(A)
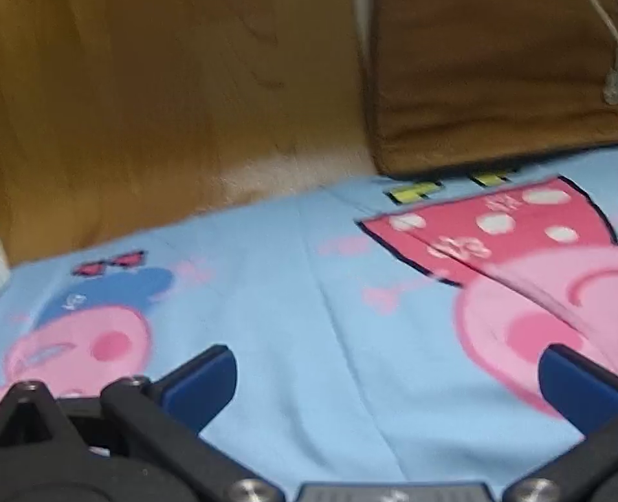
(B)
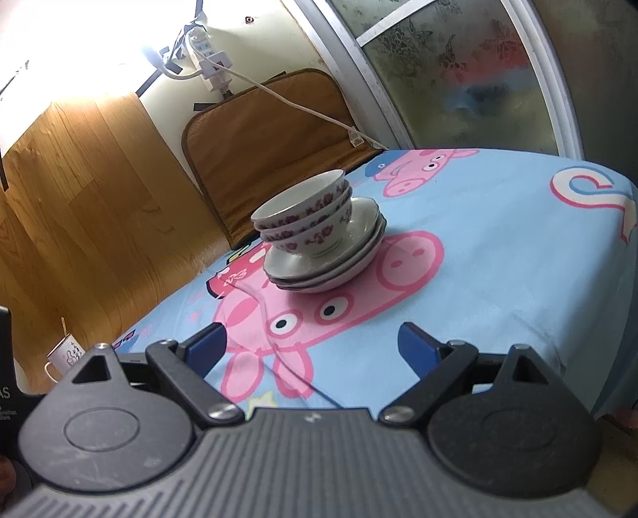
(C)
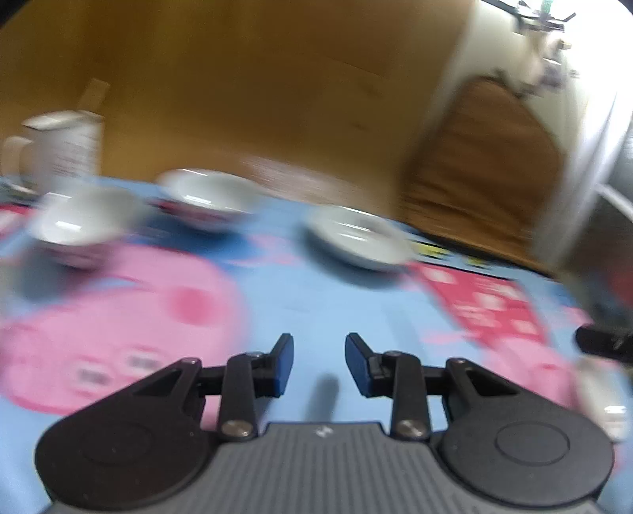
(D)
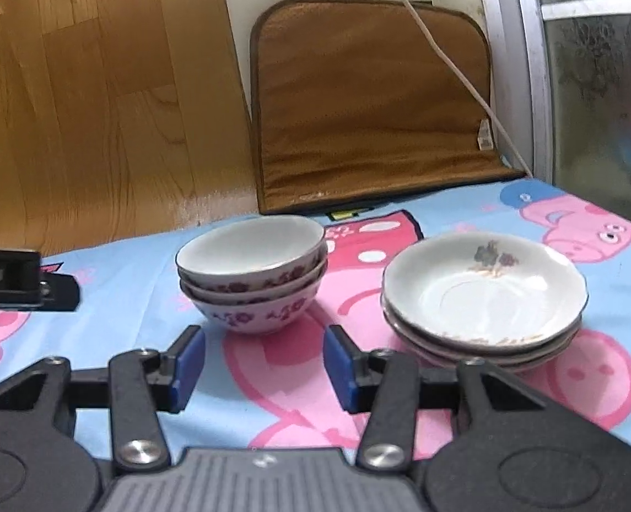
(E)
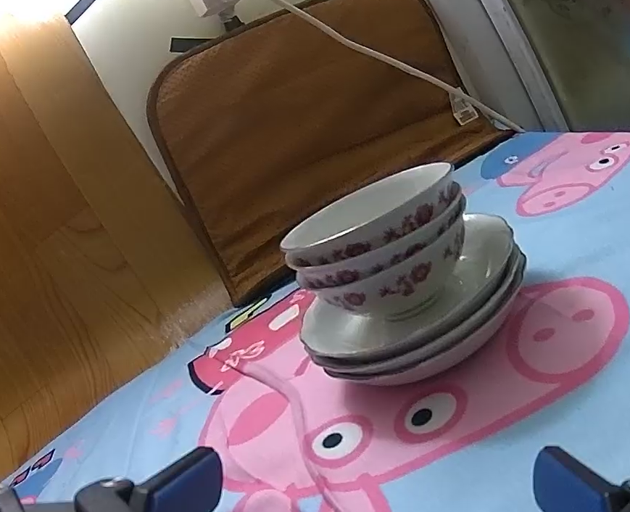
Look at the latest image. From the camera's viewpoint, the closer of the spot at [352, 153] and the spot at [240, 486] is the spot at [240, 486].
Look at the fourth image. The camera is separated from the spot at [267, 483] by five centimetres.
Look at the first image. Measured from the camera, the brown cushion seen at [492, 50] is fifty centimetres away.
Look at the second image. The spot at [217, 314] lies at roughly thirty-three centimetres from the camera.
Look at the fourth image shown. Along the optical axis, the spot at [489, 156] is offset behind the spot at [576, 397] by forty-two centimetres.
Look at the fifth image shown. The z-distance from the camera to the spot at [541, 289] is twenty-five centimetres.
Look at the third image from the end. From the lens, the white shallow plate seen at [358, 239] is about thirty-two centimetres away.
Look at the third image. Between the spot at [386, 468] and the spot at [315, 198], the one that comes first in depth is the spot at [386, 468].
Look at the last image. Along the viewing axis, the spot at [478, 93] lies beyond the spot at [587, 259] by forty-two centimetres.
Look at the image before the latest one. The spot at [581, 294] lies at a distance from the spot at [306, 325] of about sixteen centimetres.
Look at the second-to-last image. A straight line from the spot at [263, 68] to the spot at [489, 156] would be thirty-six centimetres long.
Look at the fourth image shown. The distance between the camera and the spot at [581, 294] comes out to eighteen centimetres.
